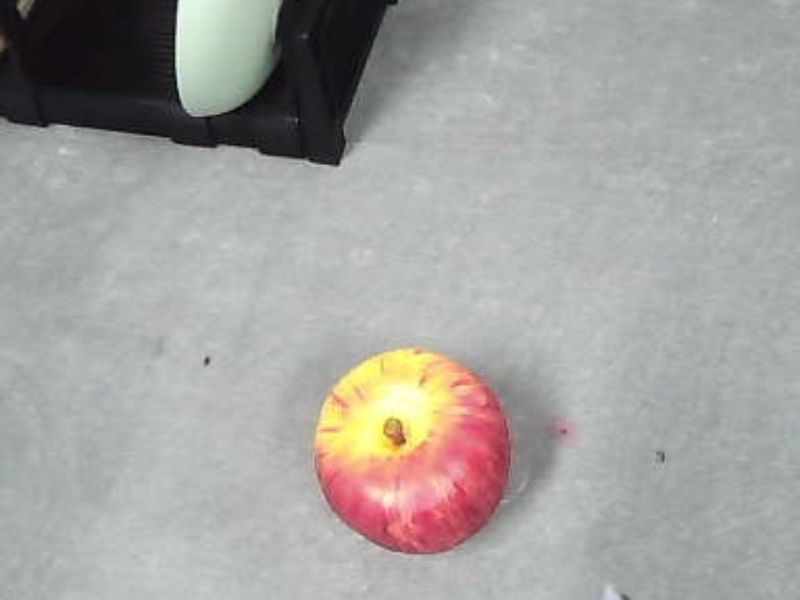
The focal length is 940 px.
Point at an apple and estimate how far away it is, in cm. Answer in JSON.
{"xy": [411, 430], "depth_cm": 32.8}
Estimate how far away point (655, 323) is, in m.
0.388
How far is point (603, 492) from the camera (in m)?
0.364
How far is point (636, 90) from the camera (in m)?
0.439
